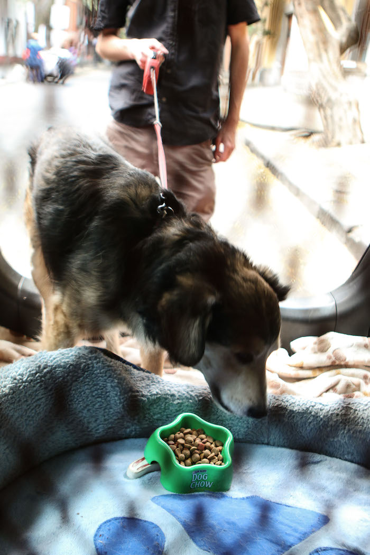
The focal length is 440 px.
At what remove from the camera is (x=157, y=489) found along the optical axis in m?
0.94

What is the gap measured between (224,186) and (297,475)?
1049 millimetres

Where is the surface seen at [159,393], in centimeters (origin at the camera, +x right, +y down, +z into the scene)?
(-7, 30, 111)

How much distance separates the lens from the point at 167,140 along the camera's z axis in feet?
4.61

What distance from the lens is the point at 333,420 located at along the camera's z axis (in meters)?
1.12

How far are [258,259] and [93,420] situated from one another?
1002 mm

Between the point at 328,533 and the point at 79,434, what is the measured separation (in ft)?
1.93

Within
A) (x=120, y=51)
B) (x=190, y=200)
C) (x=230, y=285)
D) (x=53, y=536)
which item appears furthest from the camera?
(x=190, y=200)

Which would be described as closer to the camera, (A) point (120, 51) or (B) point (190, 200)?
(A) point (120, 51)

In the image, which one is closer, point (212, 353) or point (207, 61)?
point (212, 353)

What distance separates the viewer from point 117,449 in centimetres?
108

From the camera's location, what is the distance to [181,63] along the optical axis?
132 centimetres

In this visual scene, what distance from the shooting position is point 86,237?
1.17 meters

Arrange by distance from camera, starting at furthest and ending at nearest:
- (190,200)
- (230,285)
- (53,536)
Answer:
(190,200)
(230,285)
(53,536)

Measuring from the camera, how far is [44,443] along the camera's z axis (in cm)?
100

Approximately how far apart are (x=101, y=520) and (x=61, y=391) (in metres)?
0.31

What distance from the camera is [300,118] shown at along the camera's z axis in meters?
1.60

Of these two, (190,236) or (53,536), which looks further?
(190,236)

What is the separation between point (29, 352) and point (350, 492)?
1.15 metres

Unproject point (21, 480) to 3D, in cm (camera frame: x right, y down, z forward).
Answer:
(-36, 44, 95)

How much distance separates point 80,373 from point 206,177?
2.72 feet

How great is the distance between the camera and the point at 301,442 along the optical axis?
44.4 inches

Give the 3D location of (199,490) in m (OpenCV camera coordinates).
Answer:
(0.03, 0.46, 0.94)
